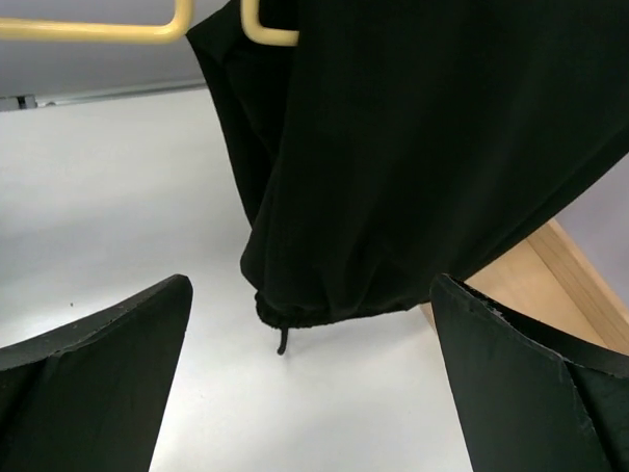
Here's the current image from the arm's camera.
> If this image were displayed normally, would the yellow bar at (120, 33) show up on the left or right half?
left
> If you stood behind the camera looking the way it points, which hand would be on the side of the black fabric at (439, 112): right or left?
right
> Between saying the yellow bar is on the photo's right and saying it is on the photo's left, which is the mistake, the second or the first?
the first
